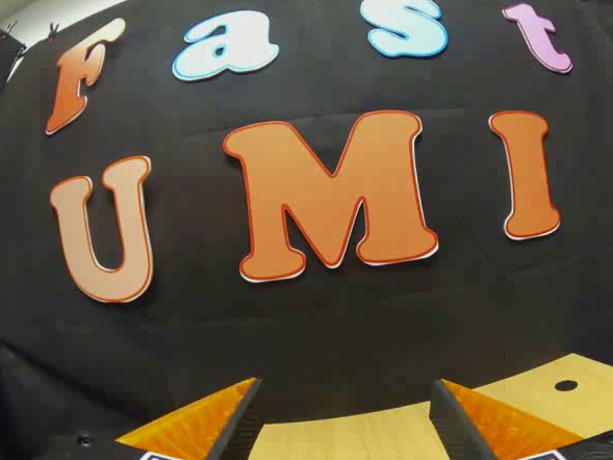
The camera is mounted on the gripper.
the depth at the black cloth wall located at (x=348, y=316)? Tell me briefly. Around 66.2cm.
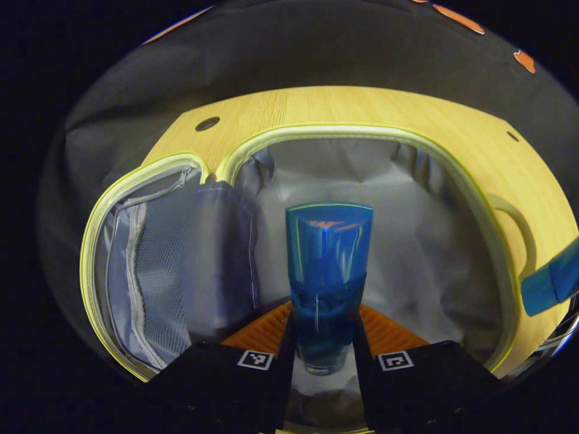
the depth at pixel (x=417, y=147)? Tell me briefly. Around 16.3cm.
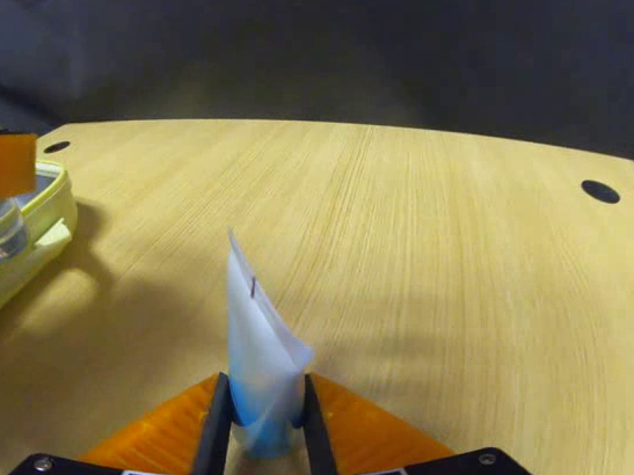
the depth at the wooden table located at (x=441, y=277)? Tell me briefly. Around 27.0cm.
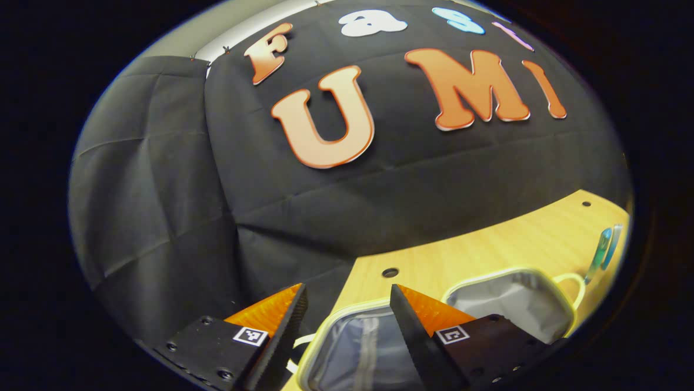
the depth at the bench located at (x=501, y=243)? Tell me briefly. Around 44.3cm.
